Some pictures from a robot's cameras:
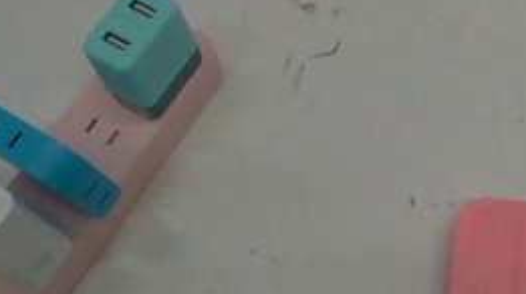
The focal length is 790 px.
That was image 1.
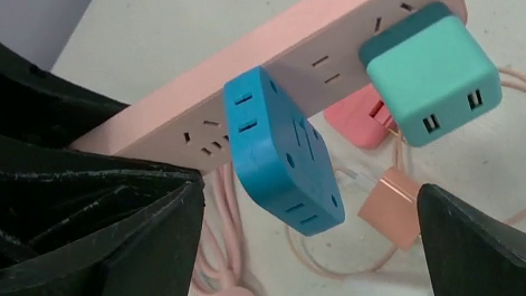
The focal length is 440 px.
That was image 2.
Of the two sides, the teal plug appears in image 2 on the right.
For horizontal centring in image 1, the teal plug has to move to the right.
